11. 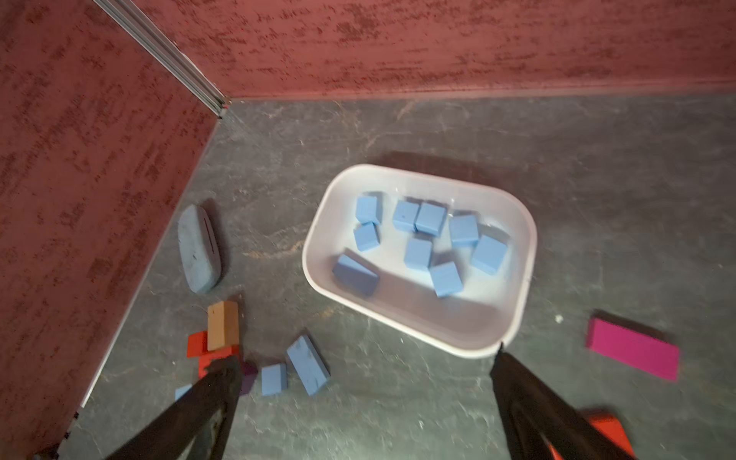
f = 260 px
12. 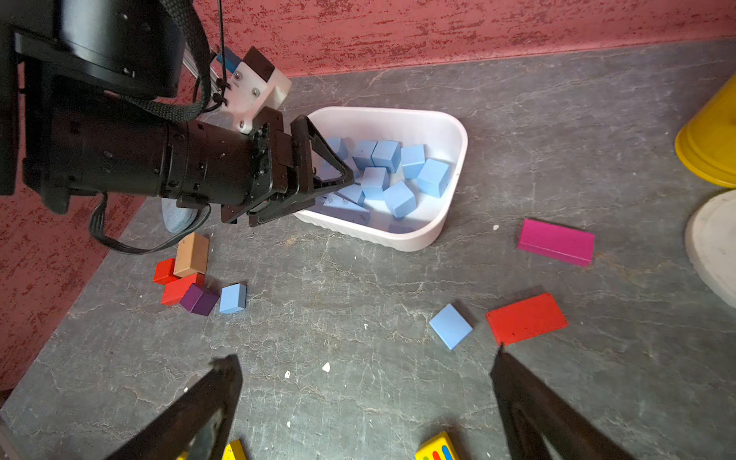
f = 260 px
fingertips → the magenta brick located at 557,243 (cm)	25.4
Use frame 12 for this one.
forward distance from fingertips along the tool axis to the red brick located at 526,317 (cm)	11.5
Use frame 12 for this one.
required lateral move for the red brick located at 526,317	right
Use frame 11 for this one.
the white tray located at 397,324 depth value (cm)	26.2
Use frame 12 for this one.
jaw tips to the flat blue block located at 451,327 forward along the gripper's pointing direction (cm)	12.3
